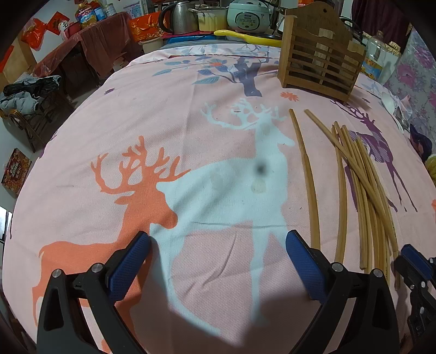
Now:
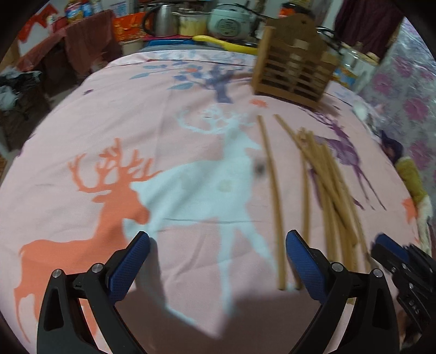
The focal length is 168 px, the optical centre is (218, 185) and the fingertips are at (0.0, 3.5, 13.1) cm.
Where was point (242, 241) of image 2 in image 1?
[276, 247]
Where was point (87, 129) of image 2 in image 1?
[108, 128]
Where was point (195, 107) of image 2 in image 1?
[223, 102]
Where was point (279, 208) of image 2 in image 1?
[315, 210]
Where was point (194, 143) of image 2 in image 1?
[224, 140]
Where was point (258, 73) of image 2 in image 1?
[285, 64]
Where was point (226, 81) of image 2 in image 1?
[253, 73]
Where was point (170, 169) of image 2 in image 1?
[199, 168]
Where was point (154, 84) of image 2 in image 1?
[177, 80]
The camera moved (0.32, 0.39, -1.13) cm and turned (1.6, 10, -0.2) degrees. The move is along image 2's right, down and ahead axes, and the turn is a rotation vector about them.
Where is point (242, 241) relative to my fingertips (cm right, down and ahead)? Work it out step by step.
In image 1: (276, 247)
Lens distortion: small
With the camera's turn undone = (276, 247) rotated by (-1.6, -10, 0.2) degrees = (245, 250)
Disparity in y = 250 − 241 = 9 px, too small to triangulate
Depth by eye ≈ 12.3 cm
Right of the camera ≈ 1.8 cm
Down from the camera ≈ 4.3 cm
From the fingertips = (right, down, depth) − fingertips = (1.8, 4.3, 12.3) − (0.0, 3.5, 13.1) = (1.8, 0.8, -0.8) cm
Between the fingers? yes
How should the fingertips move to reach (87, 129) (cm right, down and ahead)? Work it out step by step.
In image 1: (108, 128)
Lens distortion: too large to triangulate
Depth by eye ≈ 15.9 cm
Right of the camera ≈ -17.1 cm
Down from the camera ≈ -7.2 cm
From the fingertips = (right, down, depth) − fingertips = (-17.1, -7.2, 15.9) − (0.0, 3.5, 13.1) = (-17.1, -10.7, 2.8) cm
Between the fingers? no
